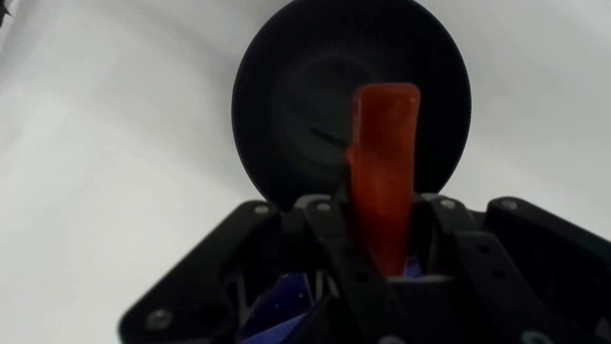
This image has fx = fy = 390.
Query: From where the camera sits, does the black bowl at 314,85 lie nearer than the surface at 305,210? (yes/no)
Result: No
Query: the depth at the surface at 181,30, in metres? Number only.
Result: 0.354
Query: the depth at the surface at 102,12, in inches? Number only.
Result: 13.7
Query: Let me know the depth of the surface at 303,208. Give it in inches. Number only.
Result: 5.2
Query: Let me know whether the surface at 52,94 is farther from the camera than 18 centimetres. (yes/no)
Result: Yes
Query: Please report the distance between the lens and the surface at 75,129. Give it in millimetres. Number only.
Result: 348
